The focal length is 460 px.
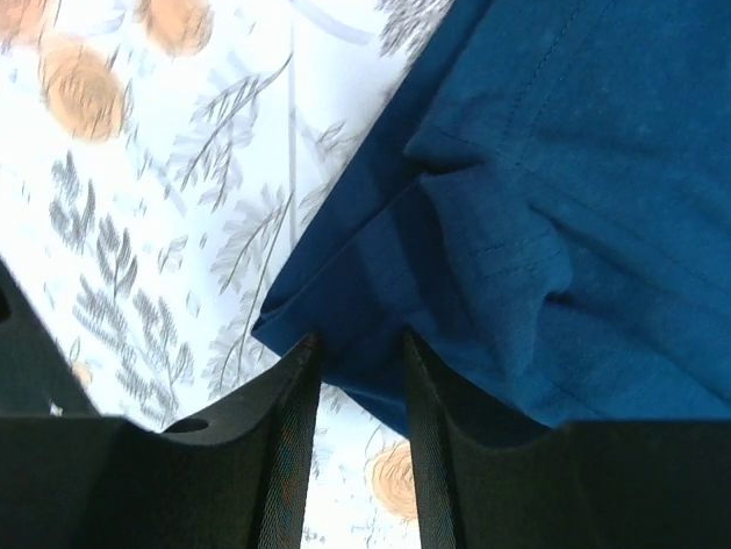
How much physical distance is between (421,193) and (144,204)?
9.1 centimetres

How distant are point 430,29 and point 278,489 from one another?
4.56 inches

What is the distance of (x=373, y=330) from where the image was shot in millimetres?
144

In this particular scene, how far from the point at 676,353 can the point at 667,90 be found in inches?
2.85

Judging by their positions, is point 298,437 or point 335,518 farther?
point 335,518

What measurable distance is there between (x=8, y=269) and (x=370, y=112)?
14.4 centimetres

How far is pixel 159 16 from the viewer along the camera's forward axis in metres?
0.130

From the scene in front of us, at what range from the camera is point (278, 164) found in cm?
13.9

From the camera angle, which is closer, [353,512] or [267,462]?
[267,462]

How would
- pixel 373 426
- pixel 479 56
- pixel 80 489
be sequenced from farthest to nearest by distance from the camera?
pixel 373 426
pixel 479 56
pixel 80 489

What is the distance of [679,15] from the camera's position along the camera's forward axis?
110 millimetres

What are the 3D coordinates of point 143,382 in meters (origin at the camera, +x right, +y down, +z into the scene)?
(-0.086, 0.041, 0.174)

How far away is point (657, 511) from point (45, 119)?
18.0 centimetres

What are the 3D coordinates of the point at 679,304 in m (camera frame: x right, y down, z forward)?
(0.088, 0.008, 0.126)

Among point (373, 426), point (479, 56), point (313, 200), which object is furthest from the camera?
point (373, 426)

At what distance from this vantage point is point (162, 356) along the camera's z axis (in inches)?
6.66

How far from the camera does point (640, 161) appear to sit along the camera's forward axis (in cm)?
11.8

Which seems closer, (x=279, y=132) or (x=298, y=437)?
(x=298, y=437)

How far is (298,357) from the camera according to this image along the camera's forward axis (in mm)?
115

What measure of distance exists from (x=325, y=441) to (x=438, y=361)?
0.257 feet

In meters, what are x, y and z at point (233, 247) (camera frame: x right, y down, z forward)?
(-0.044, -0.009, 0.150)

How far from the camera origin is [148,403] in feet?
0.582

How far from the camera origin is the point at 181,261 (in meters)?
0.155
